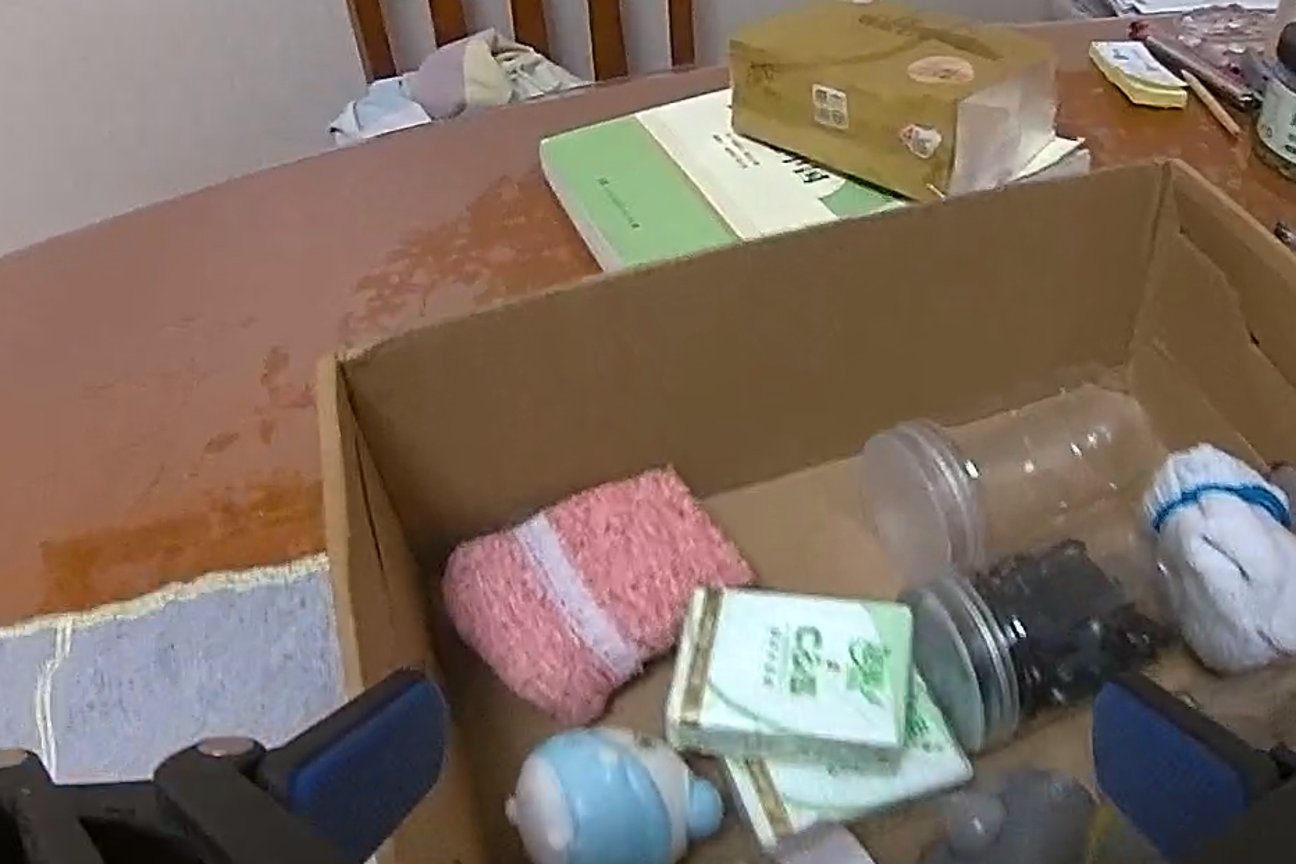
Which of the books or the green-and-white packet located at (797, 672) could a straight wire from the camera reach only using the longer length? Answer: the books
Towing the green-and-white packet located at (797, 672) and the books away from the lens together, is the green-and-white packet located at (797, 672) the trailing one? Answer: yes
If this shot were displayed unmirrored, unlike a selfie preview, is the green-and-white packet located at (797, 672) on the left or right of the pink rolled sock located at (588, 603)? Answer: right
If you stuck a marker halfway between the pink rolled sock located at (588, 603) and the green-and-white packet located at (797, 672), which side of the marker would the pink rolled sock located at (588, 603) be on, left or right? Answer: left
